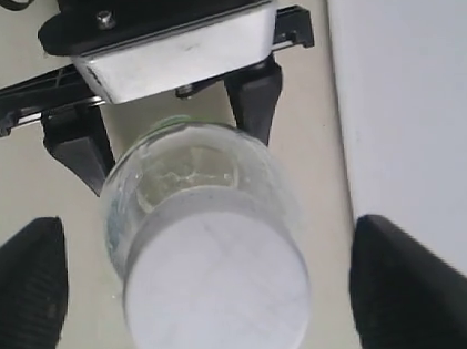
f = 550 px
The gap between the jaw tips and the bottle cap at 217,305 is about 1.2 centimeters.
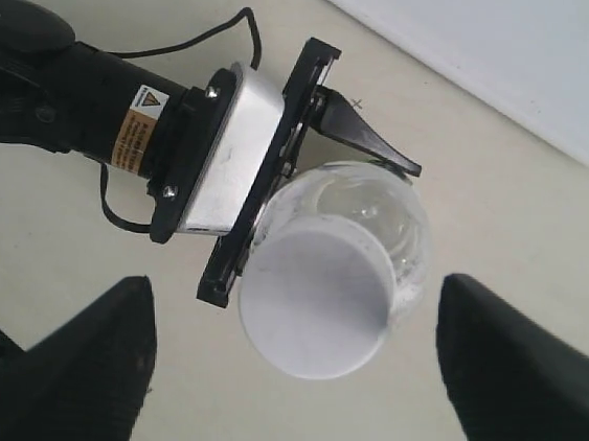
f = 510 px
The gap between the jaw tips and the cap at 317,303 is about 0.8 centimeters.
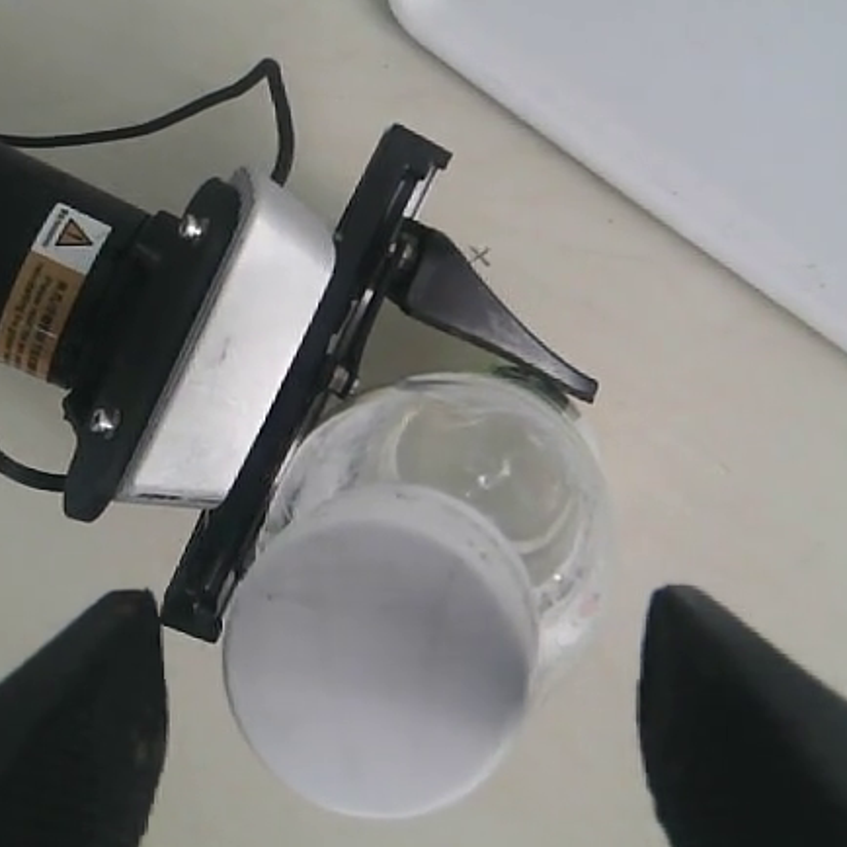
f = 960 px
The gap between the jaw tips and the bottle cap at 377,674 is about 0.5 centimeters.
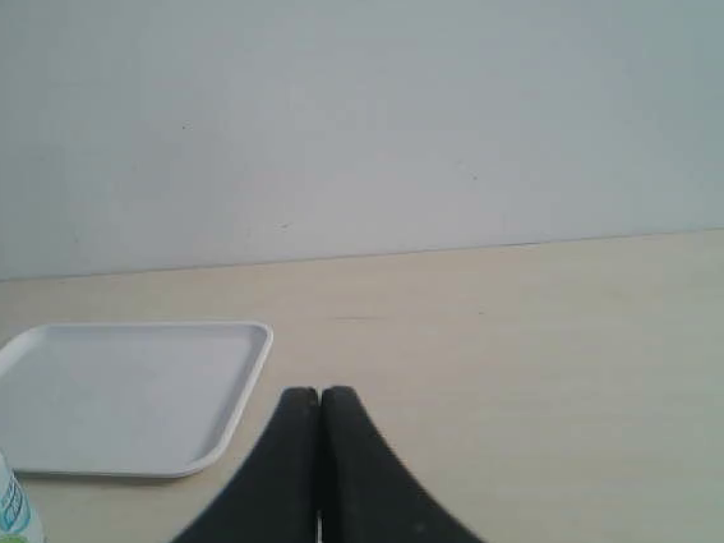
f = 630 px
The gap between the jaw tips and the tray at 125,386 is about 43.4 centimeters.
